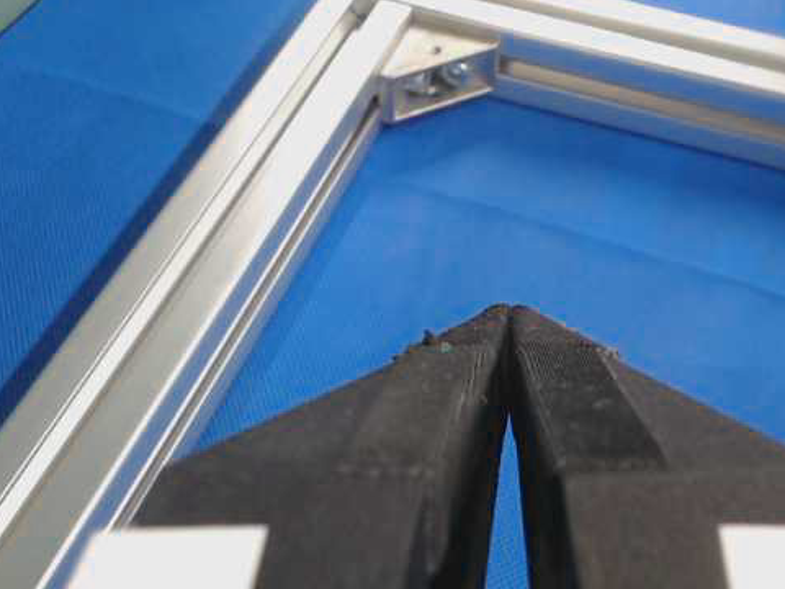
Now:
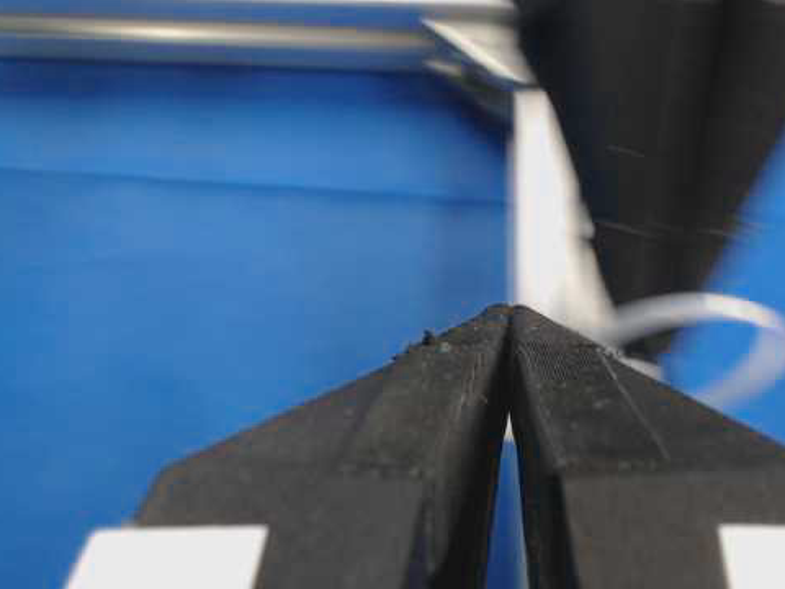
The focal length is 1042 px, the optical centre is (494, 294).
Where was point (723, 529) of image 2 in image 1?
on the gripper
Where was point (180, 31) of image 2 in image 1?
out of view
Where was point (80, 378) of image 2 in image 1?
hidden
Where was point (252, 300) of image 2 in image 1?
out of view
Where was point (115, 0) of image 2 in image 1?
[751, 99]
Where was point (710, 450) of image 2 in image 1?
on the gripper
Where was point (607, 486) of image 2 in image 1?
on the gripper
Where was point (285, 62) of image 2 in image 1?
out of view
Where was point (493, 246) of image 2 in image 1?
out of view
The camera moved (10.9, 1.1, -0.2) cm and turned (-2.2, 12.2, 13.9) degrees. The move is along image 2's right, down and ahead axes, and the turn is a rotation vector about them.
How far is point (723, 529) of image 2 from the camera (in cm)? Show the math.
In image 1: it moves with the camera, so can't triangulate
Depth ~ 7.0 cm
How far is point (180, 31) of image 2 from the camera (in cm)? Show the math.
In image 1: out of view, so can't triangulate
Depth ~ 32.9 cm
